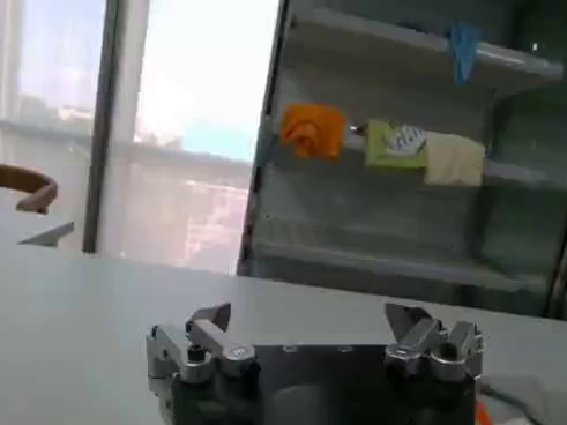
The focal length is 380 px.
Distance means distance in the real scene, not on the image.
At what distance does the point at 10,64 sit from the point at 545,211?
7.061 feet

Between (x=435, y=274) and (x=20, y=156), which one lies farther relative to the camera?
(x=20, y=156)

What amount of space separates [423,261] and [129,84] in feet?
4.580

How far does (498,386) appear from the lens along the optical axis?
0.404 m

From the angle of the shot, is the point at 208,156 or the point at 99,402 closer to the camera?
the point at 99,402

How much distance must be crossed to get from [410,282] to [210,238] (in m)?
0.888

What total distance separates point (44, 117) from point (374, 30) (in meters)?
1.424

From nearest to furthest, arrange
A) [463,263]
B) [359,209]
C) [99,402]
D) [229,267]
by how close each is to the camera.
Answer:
[99,402], [463,263], [359,209], [229,267]

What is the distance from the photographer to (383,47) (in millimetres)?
1267

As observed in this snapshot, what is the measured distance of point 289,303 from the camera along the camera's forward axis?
54.3cm

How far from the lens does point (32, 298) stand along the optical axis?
0.421 metres

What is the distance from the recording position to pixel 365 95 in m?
1.524

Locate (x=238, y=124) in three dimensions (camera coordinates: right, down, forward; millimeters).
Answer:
(-195, -384, 1667)

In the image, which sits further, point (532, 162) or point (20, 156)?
point (20, 156)

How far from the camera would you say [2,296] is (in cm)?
41.5

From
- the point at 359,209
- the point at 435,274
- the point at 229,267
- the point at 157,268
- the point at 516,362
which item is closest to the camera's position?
the point at 516,362

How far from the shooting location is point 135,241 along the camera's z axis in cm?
173.8

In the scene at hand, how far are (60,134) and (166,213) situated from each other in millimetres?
575

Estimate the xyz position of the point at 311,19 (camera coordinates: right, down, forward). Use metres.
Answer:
(0.085, -0.592, 1.168)

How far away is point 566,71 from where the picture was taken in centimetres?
122.6

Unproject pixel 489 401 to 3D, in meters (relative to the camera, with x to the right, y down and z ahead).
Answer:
(0.205, 0.188, 0.372)

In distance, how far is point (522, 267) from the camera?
1271 mm

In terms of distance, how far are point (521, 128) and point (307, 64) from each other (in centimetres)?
83.7
